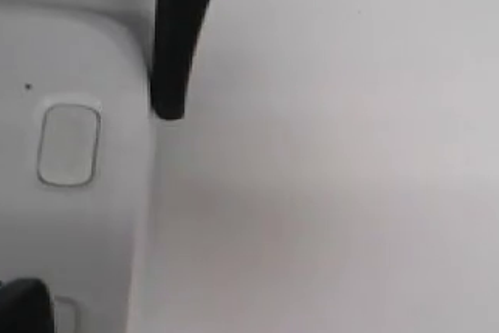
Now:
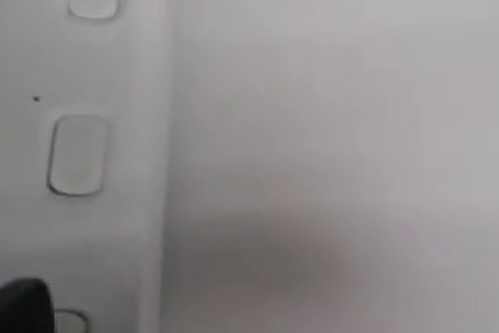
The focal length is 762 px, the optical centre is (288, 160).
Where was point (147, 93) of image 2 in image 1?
[122, 272]
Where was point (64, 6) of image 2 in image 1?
[33, 173]
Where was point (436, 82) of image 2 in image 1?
[422, 233]
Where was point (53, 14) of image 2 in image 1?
[21, 182]
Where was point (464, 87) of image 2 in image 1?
[450, 239]
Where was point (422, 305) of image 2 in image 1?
out of view
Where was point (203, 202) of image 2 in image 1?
out of view
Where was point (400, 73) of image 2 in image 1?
[386, 222]
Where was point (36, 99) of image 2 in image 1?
hidden
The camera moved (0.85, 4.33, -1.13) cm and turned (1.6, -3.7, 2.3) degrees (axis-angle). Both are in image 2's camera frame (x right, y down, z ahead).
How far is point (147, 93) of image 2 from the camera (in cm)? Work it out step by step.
Match in image 1: (122, 272)
Lens distortion: small
Without the rotation = (122, 272) rotated by (-1.6, 3.7, -2.3) degrees = (177, 298)
Disparity in y = 298 - 93 = 205 px
Pixels from centre = 298 - 160 = 138 px
Depth = (focal length * move down - pixels from centre * move ahead) / disparity = (762 * 4.33 - 138 * (-1.13)) / 205 = (3299.46 - (-155.94)) / 205 = 3455.4 / 205 = 16.9 cm
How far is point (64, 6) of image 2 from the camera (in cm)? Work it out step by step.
Match in image 1: (33, 173)
Lens distortion: small
Without the rotation = (33, 173) rotated by (-1.6, 3.7, -2.3) degrees = (88, 203)
Disparity in y = 203 - 6 = 197 px
Pixels from centre = 203 - 160 = 43 px
Depth = (focal length * move down - pixels from centre * move ahead) / disparity = (762 * 4.33 - 43 * (-1.13)) / 197 = (3299.46 - (-48.59)) / 197 = 3348.05 / 197 = 17.0 cm
